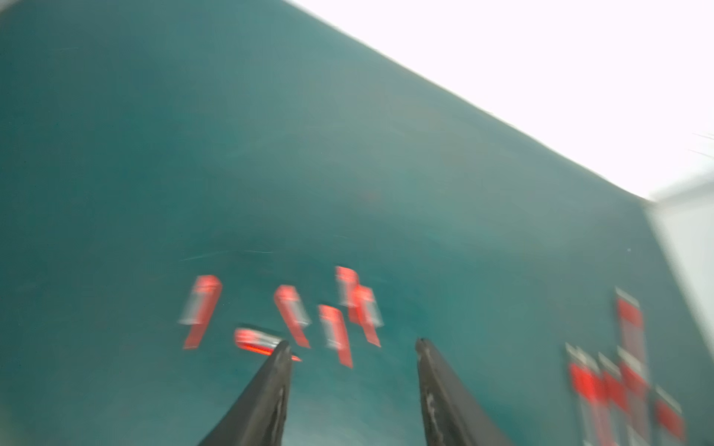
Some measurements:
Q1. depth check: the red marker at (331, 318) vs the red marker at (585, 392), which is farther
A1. Farther: the red marker at (585, 392)

